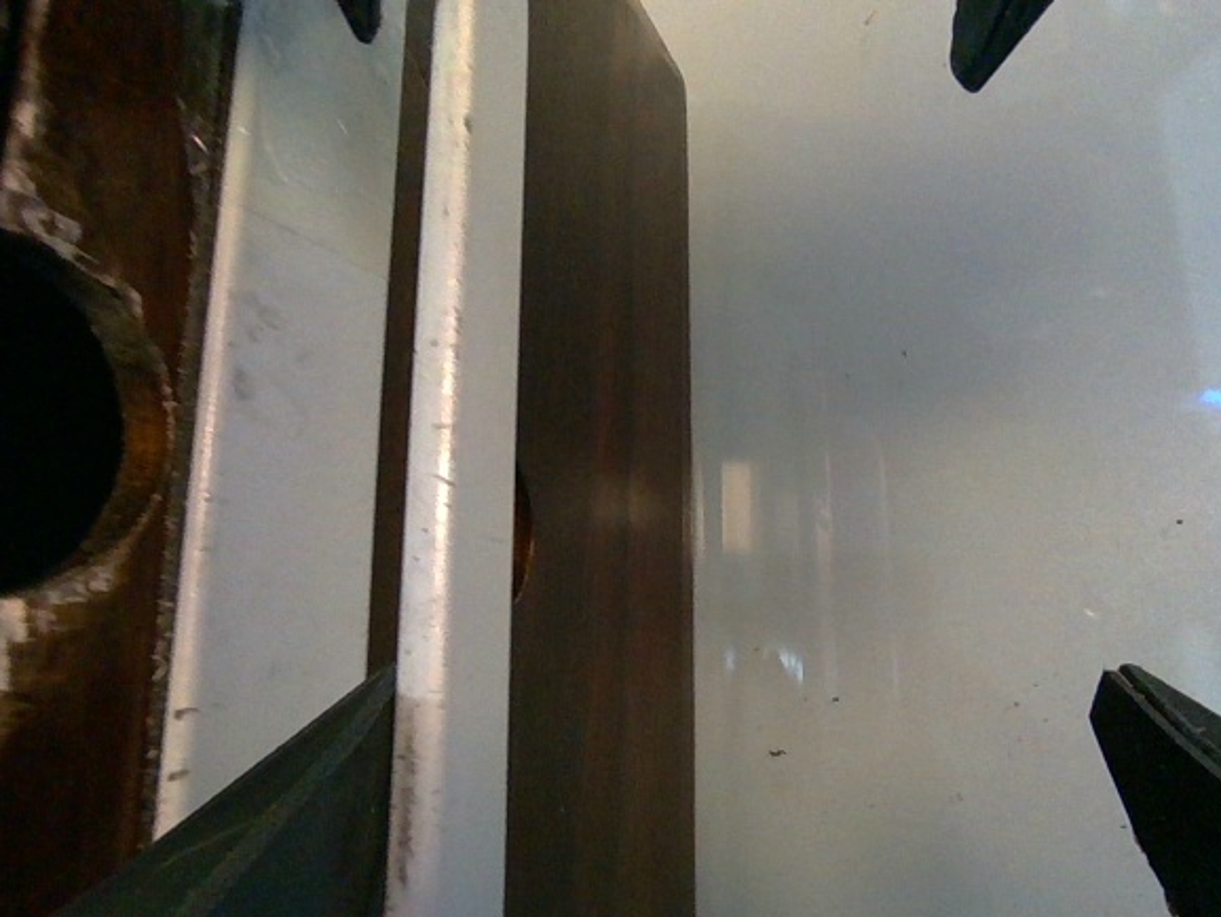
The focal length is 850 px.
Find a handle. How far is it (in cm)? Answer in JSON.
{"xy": [455, 423], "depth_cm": 9.9}
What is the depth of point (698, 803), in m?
0.258
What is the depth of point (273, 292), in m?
0.112
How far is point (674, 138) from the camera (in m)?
0.288
